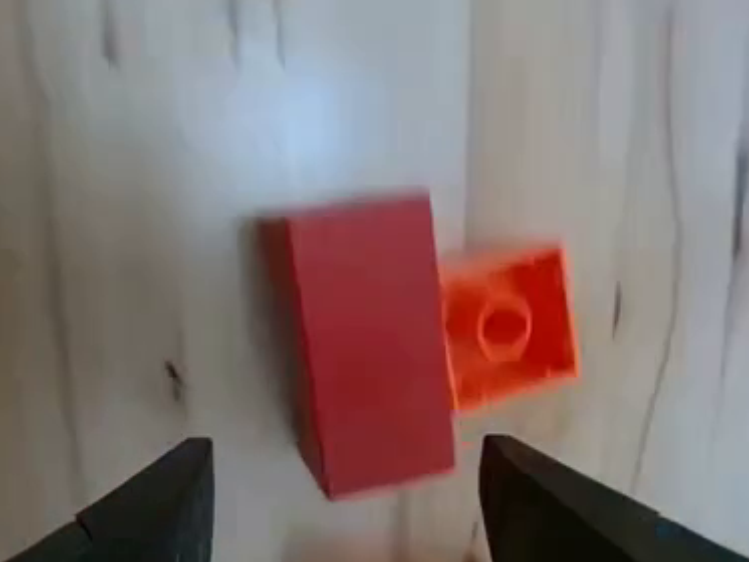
[request] In this photo, which way should my eyes move to go from the small orange block at column 507, row 312 to the red block at column 352, row 249, right or left?
[reply] left
[request] If this photo were rotated a quarter turn clockwise, would the red block at column 352, row 249 end up below or above the small orange block at column 507, row 312?
[reply] above
